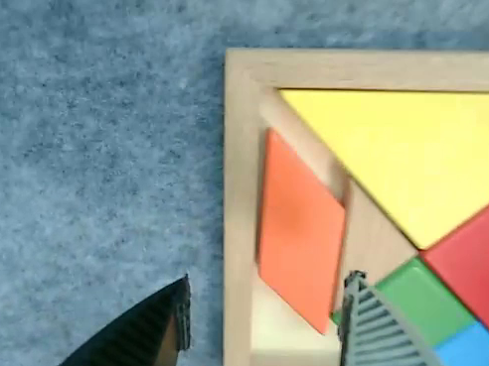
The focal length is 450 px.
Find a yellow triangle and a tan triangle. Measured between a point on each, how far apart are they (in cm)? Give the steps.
Yellow triangle: at (434, 155), depth: about 12.9 cm
Tan triangle: at (375, 247), depth: about 14.1 cm
Difference in the image plane: about 3.0 cm
Depth difference = 14.1 - 12.9 = 1.2 cm
Straight-line distance = sqrt(difference in the image plane^2 + depth difference^2) = sqrt(3.0^2 + 1.2^2) = 3.2 cm
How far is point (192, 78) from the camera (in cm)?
13.0
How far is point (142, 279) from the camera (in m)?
0.158
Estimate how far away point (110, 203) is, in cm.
14.6
